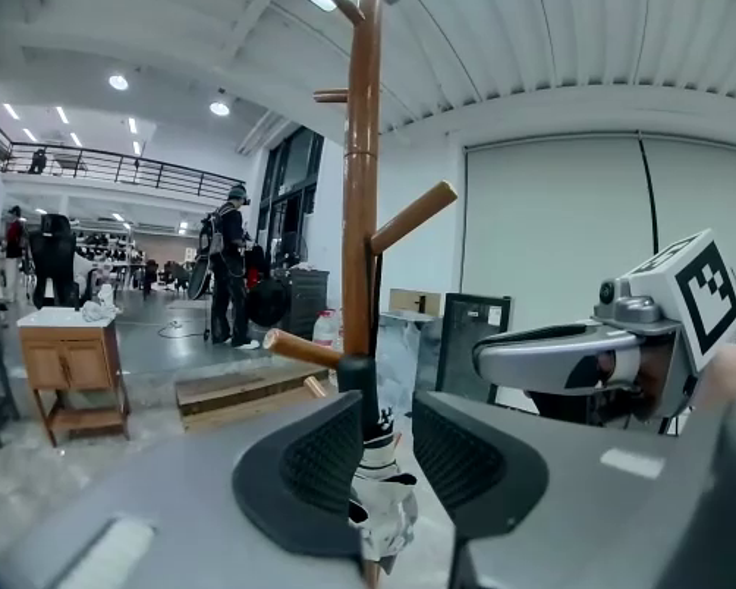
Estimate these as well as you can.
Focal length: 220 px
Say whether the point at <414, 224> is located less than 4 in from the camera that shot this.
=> no
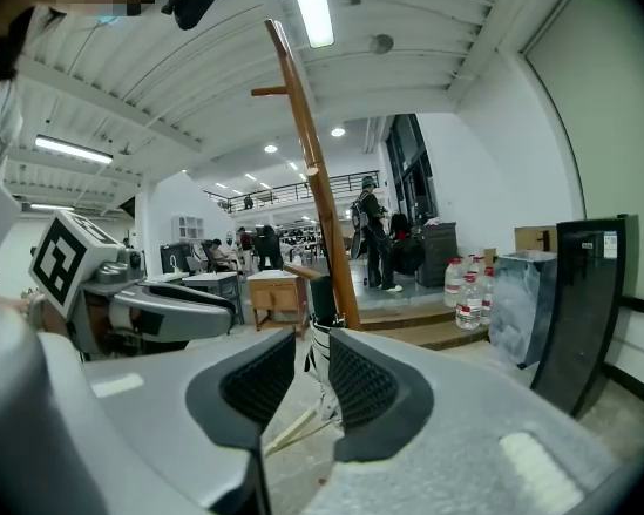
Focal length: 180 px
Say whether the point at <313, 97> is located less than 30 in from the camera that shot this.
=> no
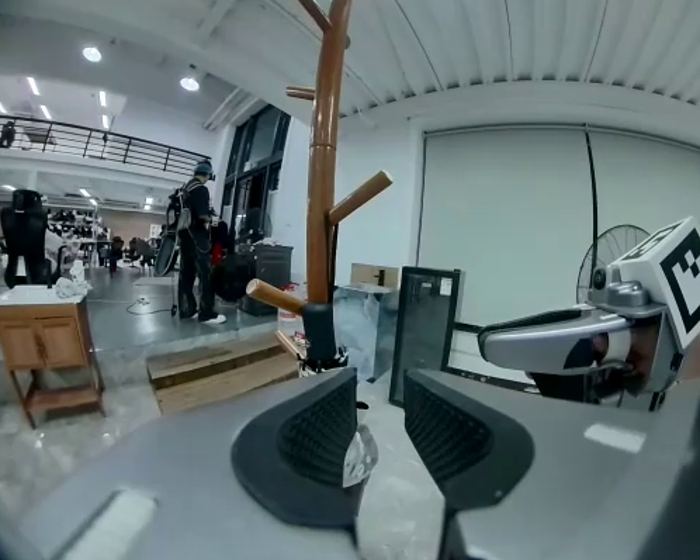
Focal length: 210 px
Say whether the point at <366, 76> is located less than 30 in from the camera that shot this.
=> no
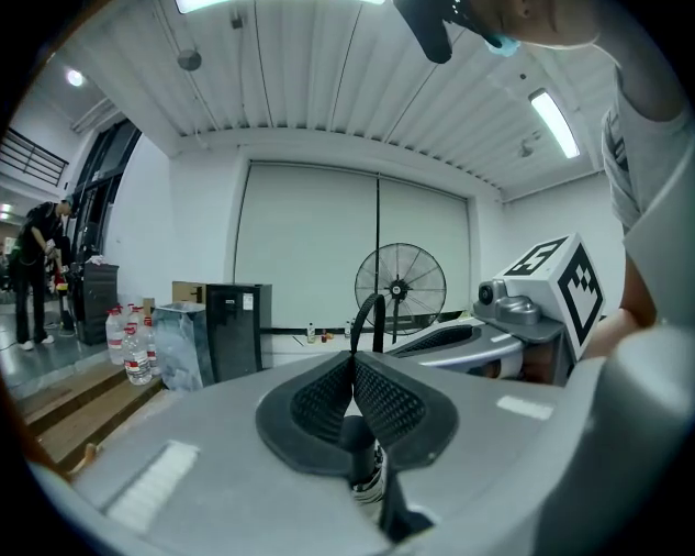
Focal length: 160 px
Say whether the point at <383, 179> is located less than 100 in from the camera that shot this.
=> yes
